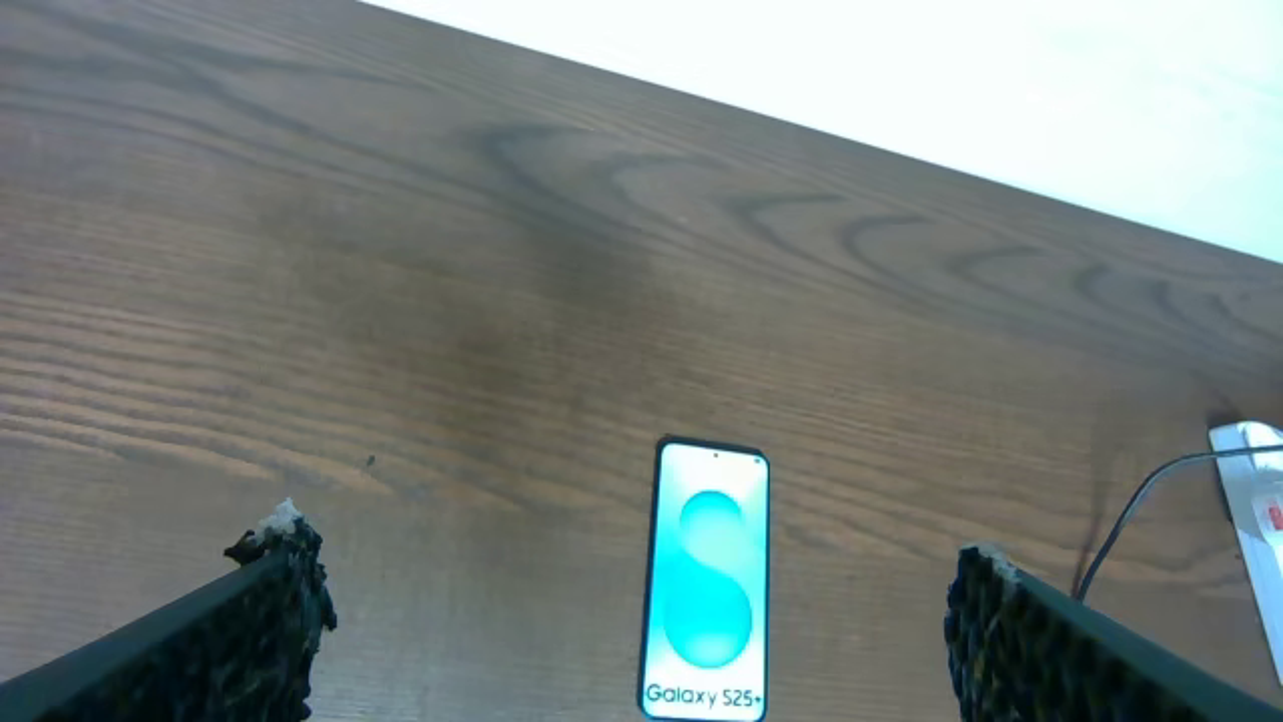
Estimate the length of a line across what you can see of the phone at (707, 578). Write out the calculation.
True size ≈ 7.7 cm
Edges: (648, 578), (769, 580)
Size in pixels = √((769 − 648)² + (580 − 578)²) = 121 px
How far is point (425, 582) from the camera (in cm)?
35.4
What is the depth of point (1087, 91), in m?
0.507
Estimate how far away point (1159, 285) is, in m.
0.620
